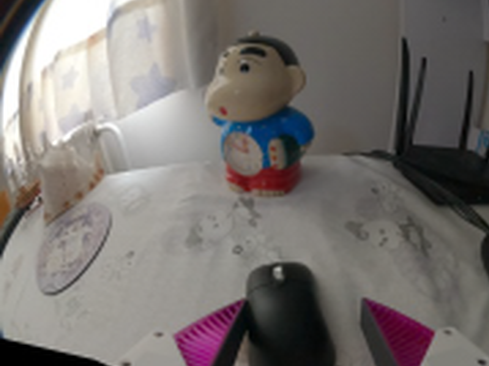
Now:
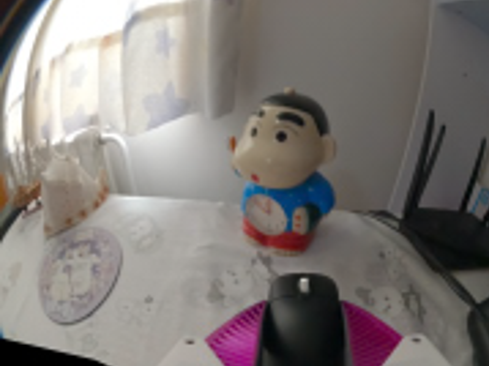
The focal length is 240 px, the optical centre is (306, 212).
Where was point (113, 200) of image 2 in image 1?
[107, 179]
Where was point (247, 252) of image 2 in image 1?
[229, 197]
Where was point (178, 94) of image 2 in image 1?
[164, 73]
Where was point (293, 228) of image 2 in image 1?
[270, 161]
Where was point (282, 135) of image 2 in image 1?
[245, 66]
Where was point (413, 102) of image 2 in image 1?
[396, 49]
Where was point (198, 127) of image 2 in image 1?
[185, 100]
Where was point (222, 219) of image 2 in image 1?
[207, 174]
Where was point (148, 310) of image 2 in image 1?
[129, 263]
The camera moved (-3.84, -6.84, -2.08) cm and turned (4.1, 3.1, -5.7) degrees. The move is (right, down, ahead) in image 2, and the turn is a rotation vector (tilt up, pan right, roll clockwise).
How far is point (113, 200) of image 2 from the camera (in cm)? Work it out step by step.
Match in image 1: (107, 179)
Lens distortion: too large to triangulate
Depth ≈ 40.4 cm
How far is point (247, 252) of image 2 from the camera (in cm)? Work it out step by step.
Match in image 1: (229, 197)
Lens distortion: small
With the camera's turn undone = (229, 197) rotated by (-4.1, -3.1, 5.7) degrees = (216, 206)
Parallax in y = 206 - 252 = -46 px
Pixels from centre = 206 - 212 = -6 px
Depth = (focal length * move down - pixels from centre * move ahead) / parallax = (240 * (-6.84) - (-6) * (-2.08)) / (-46) = (-1641.6 - 12.48) / (-46) = -1654.08 / (-46) = 36.0 cm
